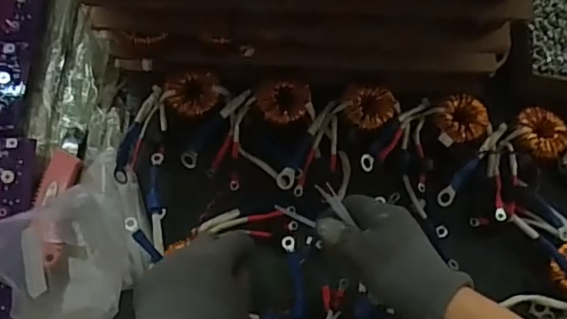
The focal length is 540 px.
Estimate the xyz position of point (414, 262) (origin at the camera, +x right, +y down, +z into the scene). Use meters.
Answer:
(0.089, 0.070, 0.370)

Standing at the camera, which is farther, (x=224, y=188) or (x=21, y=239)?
(x=224, y=188)

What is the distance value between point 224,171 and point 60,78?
21.6cm

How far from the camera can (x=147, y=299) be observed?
1.333 feet

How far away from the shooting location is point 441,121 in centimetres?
55.4

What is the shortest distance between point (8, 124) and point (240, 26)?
0.842ft

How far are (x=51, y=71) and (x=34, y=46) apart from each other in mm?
31

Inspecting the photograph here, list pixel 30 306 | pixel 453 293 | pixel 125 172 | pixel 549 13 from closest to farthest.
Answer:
1. pixel 453 293
2. pixel 30 306
3. pixel 125 172
4. pixel 549 13

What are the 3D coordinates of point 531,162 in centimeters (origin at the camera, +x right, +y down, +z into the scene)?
(24.7, 0.3, 53.7)

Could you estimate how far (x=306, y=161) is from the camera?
551mm

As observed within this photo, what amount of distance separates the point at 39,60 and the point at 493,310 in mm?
513

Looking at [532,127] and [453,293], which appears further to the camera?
[532,127]

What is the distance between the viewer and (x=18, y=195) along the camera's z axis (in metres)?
0.523

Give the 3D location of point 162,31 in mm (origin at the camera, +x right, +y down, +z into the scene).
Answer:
(-116, -122, 516)

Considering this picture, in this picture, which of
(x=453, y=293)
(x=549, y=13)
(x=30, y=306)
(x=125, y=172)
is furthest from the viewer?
(x=549, y=13)

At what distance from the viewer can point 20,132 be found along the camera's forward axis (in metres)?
0.550

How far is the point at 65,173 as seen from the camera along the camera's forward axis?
0.545 m

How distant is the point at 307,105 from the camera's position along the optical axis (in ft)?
1.813

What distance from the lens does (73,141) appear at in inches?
22.41

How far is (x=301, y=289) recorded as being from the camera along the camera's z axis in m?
0.496

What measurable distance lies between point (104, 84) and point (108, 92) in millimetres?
12

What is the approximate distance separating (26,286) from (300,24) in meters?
0.338

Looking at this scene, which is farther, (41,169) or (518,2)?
(41,169)
